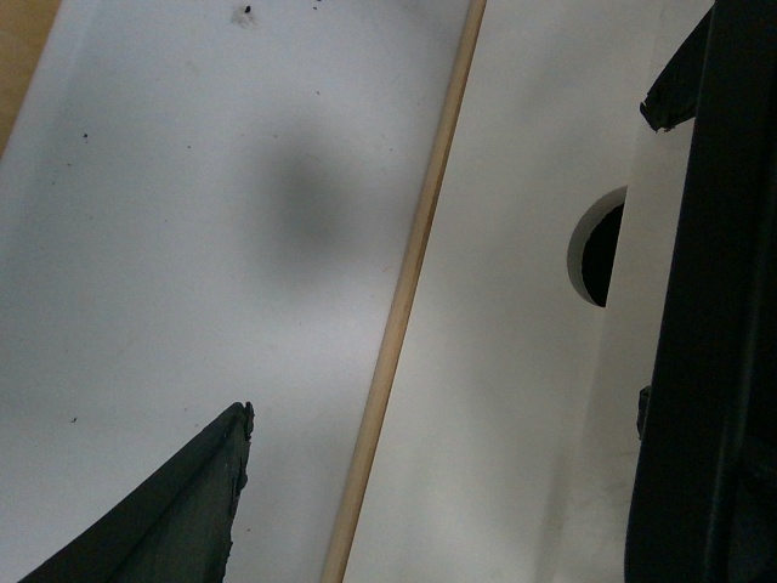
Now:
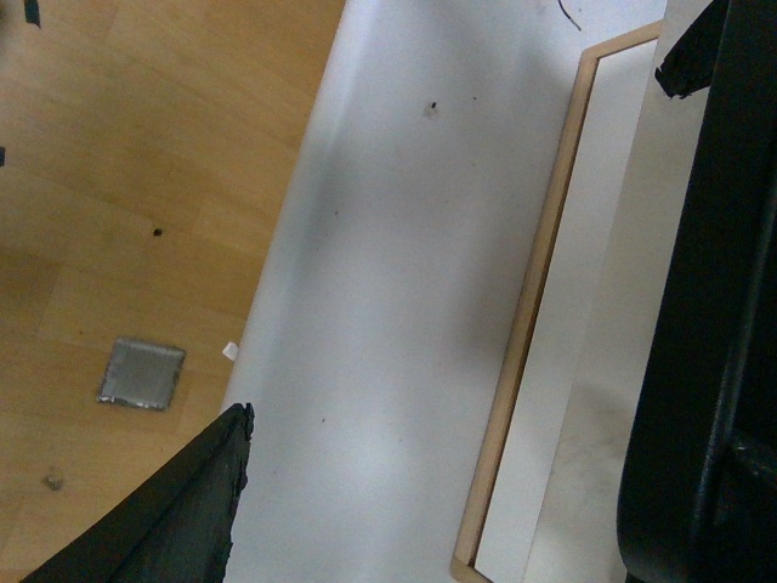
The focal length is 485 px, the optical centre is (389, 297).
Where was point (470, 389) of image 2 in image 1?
[332, 381]
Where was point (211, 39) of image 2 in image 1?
hidden
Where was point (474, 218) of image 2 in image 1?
[322, 158]
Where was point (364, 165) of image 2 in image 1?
[135, 80]
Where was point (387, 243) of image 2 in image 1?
[181, 185]
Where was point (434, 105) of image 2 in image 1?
[248, 9]
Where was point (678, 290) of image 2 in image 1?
on the gripper
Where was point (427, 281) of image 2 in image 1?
[251, 237]
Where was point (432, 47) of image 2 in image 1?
out of view
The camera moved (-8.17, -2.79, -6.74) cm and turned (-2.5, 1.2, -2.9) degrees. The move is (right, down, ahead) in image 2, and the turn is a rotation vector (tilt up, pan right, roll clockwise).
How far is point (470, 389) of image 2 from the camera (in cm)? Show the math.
In image 1: (332, 381)
Lens distortion: small
With the camera's turn undone = (332, 381) rotated by (2.5, -1.2, 2.9) degrees = (318, 356)
Shift in x = 318 − 470 = -152 px
Pixels from centre = 318 − 389 = -71 px
Depth = (focal length × move right − pixels from centre × move ahead) / shift = (485 × (-8.17) − (-71) × (-6.74)) / (-152) = (-3962.45 − 478.54) / (-152) = -4440.99 / (-152) = 29.2 cm
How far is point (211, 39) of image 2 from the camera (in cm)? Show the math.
In image 1: hidden, so can't triangulate
Estimated depth ≈ 88.3 cm
